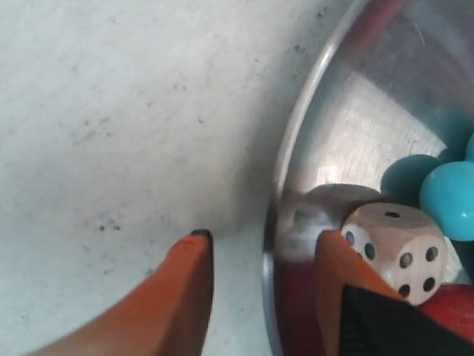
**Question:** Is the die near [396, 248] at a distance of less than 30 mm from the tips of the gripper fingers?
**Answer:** No.

